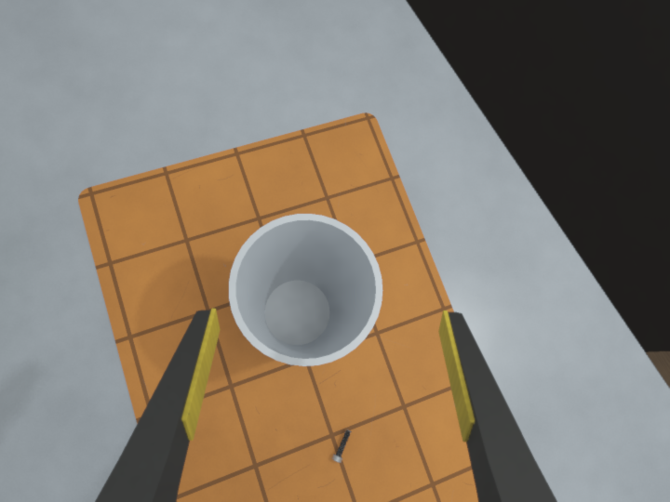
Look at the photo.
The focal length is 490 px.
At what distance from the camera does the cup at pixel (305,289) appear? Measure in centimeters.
It's about 31.2 cm away.
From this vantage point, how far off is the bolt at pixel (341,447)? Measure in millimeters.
291 mm.
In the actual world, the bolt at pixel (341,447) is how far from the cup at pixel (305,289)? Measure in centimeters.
roughly 9.8 cm
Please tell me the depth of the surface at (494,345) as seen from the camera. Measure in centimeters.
It's about 32.3 cm away.
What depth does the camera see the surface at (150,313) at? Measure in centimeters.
That's 30.1 cm.
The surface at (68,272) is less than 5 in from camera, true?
no
